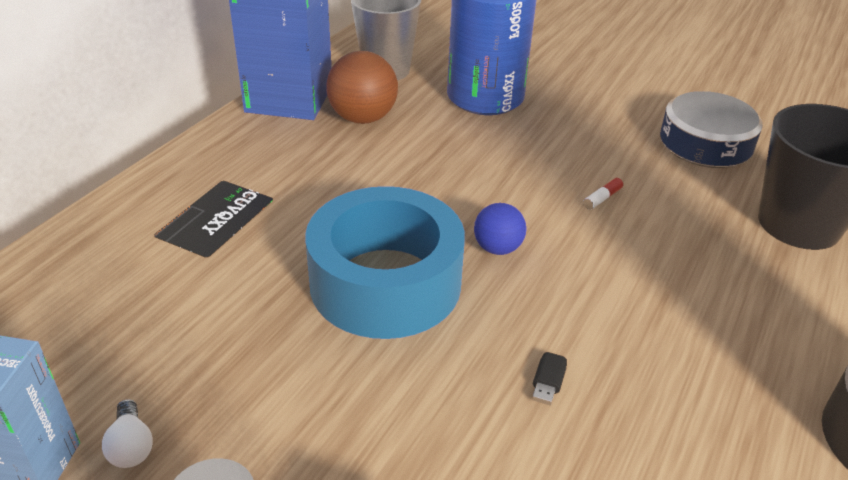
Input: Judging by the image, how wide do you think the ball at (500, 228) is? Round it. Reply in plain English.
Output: The breadth of the ball at (500, 228) is about 4 cm.
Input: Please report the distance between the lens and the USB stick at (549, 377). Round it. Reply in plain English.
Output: The USB stick at (549, 377) is at a depth of 50 cm.
